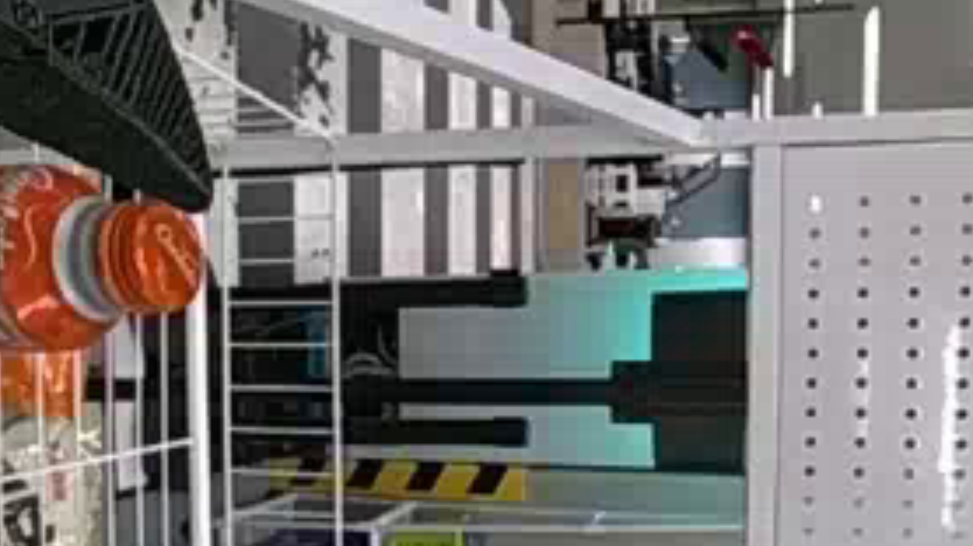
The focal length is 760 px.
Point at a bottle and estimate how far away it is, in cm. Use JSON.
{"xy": [19, 260], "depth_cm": 24.1}
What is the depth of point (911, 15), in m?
4.738
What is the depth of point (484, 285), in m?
1.013
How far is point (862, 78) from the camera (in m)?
5.756
